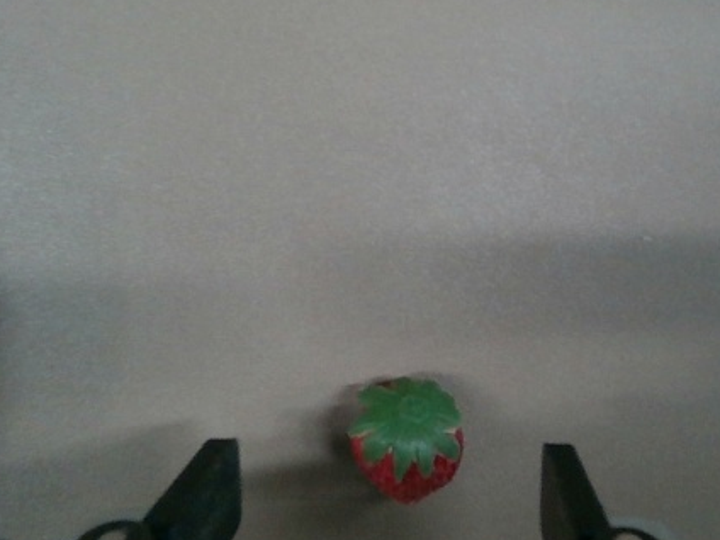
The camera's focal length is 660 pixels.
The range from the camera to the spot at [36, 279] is 0.180 m.
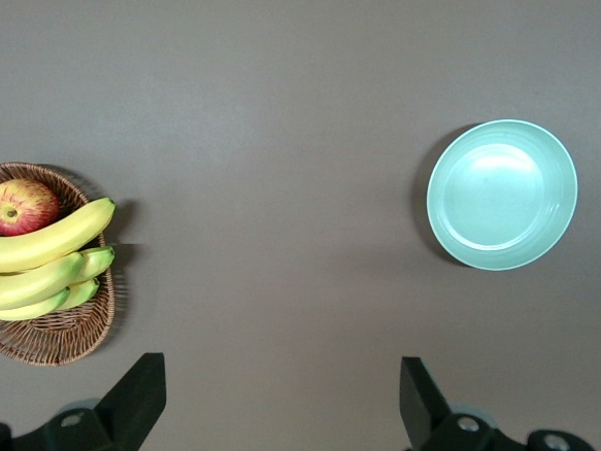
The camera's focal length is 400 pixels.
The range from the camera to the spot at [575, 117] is 0.519 m.
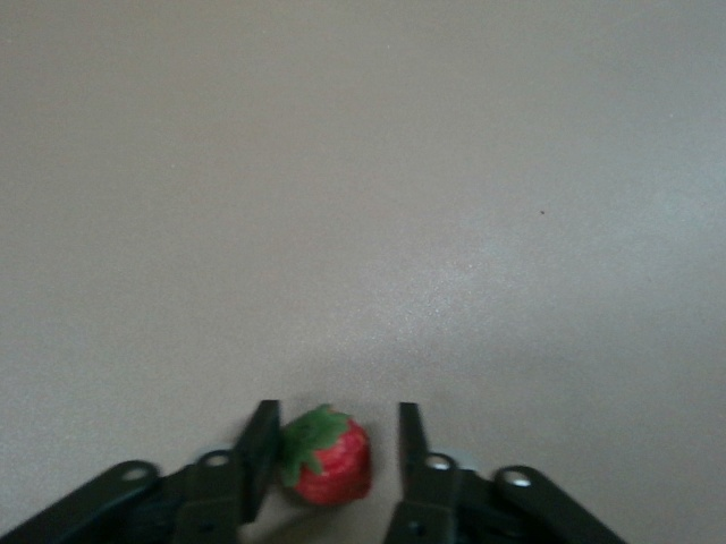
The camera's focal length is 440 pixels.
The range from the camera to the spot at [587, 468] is 0.187 m.
